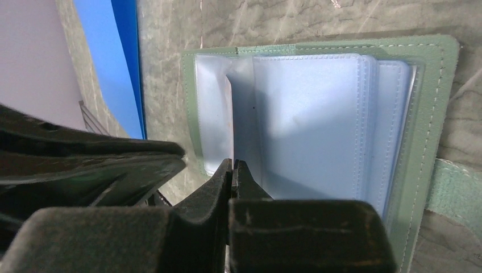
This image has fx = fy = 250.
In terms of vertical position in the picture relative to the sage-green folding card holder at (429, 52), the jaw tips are further down.
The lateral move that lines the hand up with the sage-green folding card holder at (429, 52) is 67 millimetres to the right.
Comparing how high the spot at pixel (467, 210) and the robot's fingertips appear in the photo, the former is lower.
